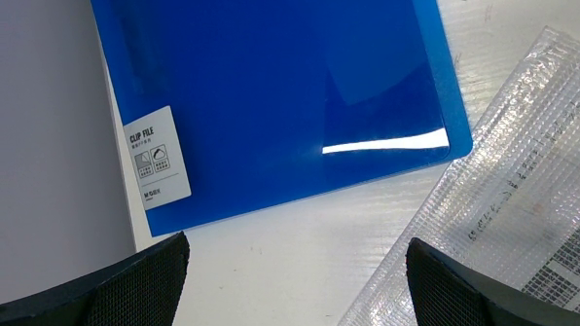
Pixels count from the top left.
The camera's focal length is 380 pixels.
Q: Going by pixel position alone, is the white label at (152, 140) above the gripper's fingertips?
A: Yes.
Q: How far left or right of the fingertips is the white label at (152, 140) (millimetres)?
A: Left by 119 mm.
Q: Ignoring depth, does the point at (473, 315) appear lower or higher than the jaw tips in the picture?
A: Lower.
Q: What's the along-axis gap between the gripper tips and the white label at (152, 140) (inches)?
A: Around 5.5 in.
